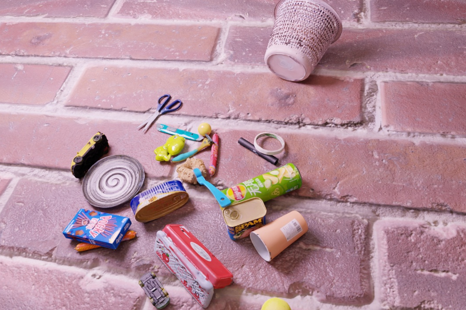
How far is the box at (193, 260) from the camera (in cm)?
94.1
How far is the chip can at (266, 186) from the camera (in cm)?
103.1
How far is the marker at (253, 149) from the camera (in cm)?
113.9
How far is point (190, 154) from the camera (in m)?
1.147
